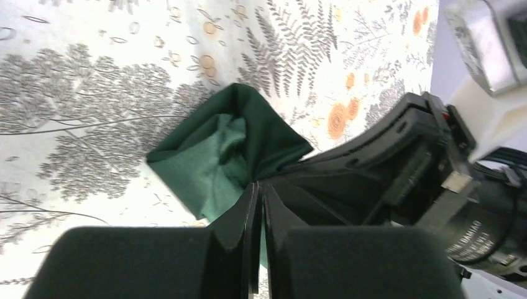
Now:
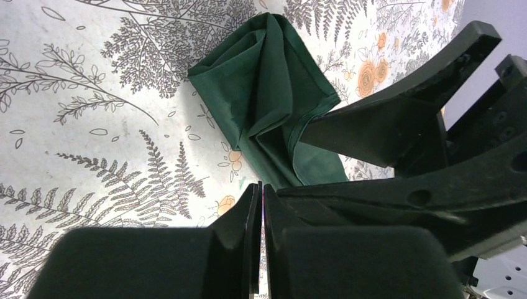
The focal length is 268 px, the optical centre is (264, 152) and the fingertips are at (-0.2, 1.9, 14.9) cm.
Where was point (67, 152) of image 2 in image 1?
[9, 278]
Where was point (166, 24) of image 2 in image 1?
[108, 130]
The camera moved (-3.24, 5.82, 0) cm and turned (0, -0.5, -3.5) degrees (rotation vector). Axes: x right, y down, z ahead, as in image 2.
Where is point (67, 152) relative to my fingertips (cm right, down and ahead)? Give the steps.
Match in image 1: (9, 278)
Lens distortion: small
Without the rotation = (9, 278) rotated by (0, 0.5, 3.5) degrees = (6, 261)
Disparity in y = 261 - 152 = 109 px
Pixels from centre = 261 - 152 = 109 px
Depth = (focal length · move down - pixels from centre · move ahead) / disparity = (268 · 5.82 - 109 · 0) / 109 = (1559.76 - 0) / 109 = 1559.76 / 109 = 14.3 cm
Right of the camera ≈ -10.7 cm
Down from the camera ≈ 0.0 cm
Offset = (right, down, depth) - fingertips = (-10.7, 0.0, 14.3) - (-0.2, 1.9, 14.9) = (-10.5, -1.9, -0.6) cm
Between the fingers? no
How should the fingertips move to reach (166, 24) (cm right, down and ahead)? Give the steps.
Match in image 1: (108, 130)
Lens distortion: small
Without the rotation = (108, 130) rotated by (0, 0.5, 3.5) degrees = (113, 121)
Disparity in y = 121 - 24 = 97 px
Pixels from centre = 121 - 152 = -31 px
Depth = (focal length · move down - pixels from centre · move ahead) / disparity = (268 · 5.82 - (-31) · 0) / 97 = (1559.76 - 0) / 97 = 1559.76 / 97 = 16.1 cm
Right of the camera = (x - centre x) · depth / focal length = (166 - 264) · 16.1 / 268 = -5.9 cm
Down from the camera = (y - centre y) · depth / focal length = (24 - 152) · 16.1 / 268 = -7.7 cm
Offset = (right, down, depth) - fingertips = (-5.9, -7.7, 16.1) - (-0.2, 1.9, 14.9) = (-5.7, -9.6, 1.2) cm
Between the fingers? no
